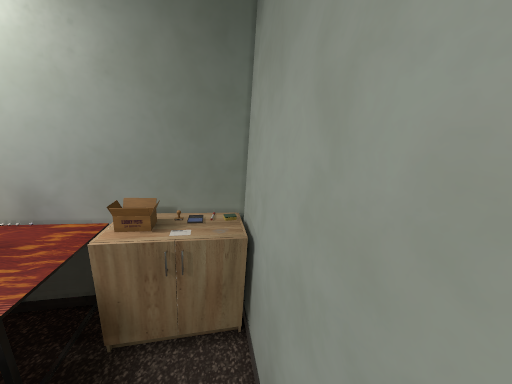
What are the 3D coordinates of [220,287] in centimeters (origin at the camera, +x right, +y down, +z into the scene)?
(-24.3, 65.4, 133.1)

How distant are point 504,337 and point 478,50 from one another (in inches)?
12.33

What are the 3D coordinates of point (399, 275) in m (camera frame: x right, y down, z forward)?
(0.230, 0.134, 0.312)

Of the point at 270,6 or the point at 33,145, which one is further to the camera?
the point at 33,145

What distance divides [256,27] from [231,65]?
0.296 metres

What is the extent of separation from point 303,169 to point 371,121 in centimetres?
28.1

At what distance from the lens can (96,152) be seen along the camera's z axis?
1354 millimetres

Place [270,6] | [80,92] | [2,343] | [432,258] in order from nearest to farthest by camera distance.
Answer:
[432,258] → [2,343] → [270,6] → [80,92]

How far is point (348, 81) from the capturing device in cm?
43.4

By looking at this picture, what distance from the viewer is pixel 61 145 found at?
1.299m

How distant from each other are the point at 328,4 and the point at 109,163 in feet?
5.071

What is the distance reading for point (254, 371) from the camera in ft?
4.002

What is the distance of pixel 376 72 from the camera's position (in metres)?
0.360

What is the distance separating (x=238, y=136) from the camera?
153.4 centimetres

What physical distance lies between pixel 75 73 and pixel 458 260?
1.880 m

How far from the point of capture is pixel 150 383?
1.156 metres

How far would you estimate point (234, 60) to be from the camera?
1.386 m

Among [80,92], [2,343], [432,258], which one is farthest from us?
[80,92]

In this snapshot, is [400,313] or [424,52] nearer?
[424,52]

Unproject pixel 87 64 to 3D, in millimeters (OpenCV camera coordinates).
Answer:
(-1055, -798, 1216)

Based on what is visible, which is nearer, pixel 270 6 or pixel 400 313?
pixel 400 313

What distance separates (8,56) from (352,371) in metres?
2.139

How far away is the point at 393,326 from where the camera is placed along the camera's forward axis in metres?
0.320
